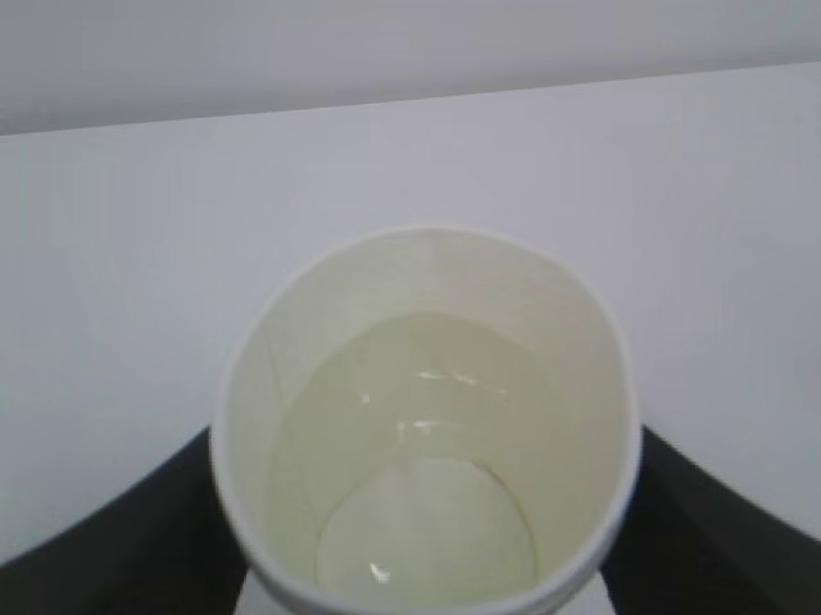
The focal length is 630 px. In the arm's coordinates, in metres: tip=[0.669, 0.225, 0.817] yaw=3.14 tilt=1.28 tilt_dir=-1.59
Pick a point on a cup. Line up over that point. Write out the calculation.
Cup: pixel (280, 355)
Spot straight below the gripper: (408, 609)
Gap right in the image ≈ -0.027 m
Gap up in the image ≈ 0.008 m
Image right, in the arm's axes = (cos(yaw), sin(yaw)) = (cos(3.14), sin(3.14)) = (-1.000, 0.002)
Image up, in the arm's axes = (-sin(yaw), cos(yaw)) = (-0.002, -1.000)
Move = gap right * image right + gap up * image up = -0.027 * (-1.000, 0.002) + 0.008 * (-0.002, -1.000) = (0.027, -0.008) m
Goal = tip + move = (0.669, 0.225) + (0.027, -0.008) = (0.696, 0.217) m
Distance to move = sqrt(0.027^2 + (-0.008)^2) = 0.028 m
Lined up already (within 0.02 m)? 0.028 >= 0.02, so no
